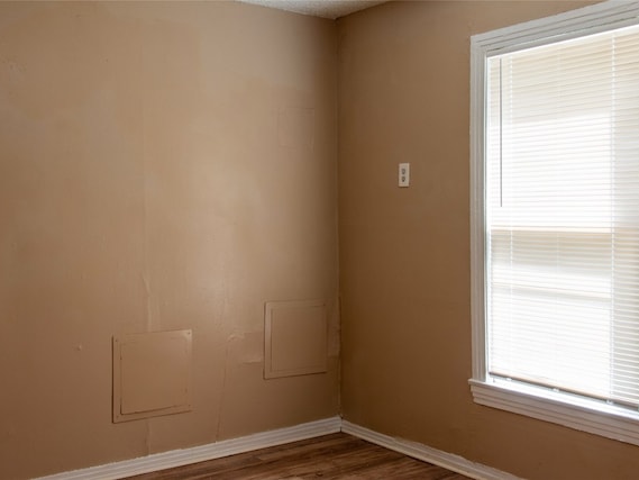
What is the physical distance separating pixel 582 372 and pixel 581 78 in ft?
4.03

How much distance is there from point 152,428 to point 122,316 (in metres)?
0.60

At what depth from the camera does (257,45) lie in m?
4.10

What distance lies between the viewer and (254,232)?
13.5ft

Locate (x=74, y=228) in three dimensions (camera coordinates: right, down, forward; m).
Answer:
(-1.15, -0.05, 3.52)

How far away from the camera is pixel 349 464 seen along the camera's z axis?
3.80 m

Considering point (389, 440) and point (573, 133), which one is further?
point (389, 440)

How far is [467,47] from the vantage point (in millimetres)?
3560

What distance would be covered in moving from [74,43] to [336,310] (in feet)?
6.71

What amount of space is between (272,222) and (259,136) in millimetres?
478

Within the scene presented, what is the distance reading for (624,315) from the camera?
9.58 ft

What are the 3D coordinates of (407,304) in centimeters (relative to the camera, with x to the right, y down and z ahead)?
(47, 34, 396)

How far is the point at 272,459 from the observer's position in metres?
3.91

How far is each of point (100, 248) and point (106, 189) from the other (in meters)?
0.29

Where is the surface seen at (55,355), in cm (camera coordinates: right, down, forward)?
(-122, 54, 347)

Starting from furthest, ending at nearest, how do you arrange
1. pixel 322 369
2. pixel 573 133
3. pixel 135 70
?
pixel 322 369
pixel 135 70
pixel 573 133

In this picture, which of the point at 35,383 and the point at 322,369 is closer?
the point at 35,383

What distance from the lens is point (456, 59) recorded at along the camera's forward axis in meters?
3.63

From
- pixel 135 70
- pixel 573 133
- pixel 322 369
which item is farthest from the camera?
pixel 322 369

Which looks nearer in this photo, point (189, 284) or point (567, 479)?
point (567, 479)

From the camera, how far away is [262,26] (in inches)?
162

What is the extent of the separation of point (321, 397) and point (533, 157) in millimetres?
1932

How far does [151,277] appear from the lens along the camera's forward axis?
3.74 meters
